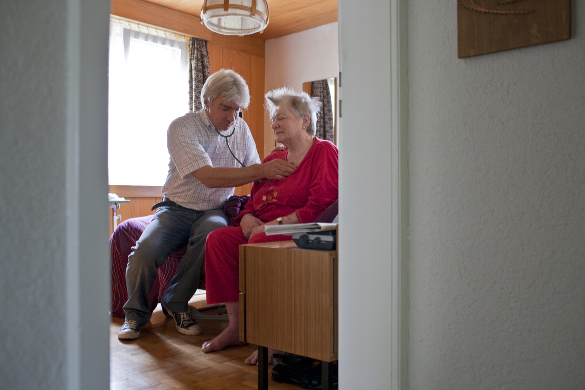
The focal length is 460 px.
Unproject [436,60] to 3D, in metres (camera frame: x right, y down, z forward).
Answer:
(0.34, -0.32, 1.09)

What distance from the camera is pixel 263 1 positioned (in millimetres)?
2168

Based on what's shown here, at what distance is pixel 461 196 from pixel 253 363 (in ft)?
3.89

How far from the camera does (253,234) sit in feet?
6.70

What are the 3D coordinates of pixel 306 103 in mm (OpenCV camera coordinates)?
(68, -452, 2252)

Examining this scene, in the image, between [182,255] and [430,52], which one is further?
[182,255]

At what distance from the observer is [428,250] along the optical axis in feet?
3.62

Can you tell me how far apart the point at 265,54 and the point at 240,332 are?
3.96 m

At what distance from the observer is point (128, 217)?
13.0 ft

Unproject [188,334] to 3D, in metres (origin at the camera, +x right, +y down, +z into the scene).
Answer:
(-0.53, 0.71, 2.32)

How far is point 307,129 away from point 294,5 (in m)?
2.24

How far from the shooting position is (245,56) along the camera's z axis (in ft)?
15.7

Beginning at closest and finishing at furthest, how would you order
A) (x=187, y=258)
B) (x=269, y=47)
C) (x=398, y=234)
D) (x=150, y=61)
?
(x=398, y=234) < (x=187, y=258) < (x=150, y=61) < (x=269, y=47)

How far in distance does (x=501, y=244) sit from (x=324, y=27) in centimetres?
394

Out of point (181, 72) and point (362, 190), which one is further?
point (181, 72)

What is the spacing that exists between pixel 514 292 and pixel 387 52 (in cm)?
62

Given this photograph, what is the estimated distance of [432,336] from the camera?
3.60 feet

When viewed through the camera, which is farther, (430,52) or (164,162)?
(164,162)

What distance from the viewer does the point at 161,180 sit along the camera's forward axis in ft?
13.6

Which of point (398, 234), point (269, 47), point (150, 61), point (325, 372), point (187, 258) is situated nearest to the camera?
point (398, 234)

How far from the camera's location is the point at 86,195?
1.77 feet

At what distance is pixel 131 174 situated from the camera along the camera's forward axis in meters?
3.93

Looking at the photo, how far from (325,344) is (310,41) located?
12.5ft
